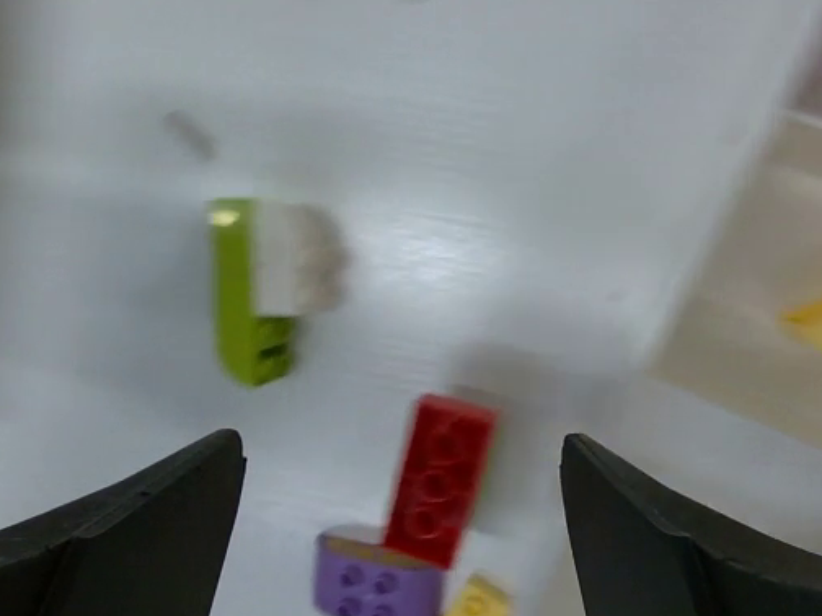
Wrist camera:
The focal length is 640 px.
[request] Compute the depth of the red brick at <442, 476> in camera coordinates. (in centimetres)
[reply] That's 24.8 centimetres.
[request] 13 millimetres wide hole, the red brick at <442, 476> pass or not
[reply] nope
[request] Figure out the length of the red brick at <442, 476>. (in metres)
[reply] Somewhere around 0.066 metres.
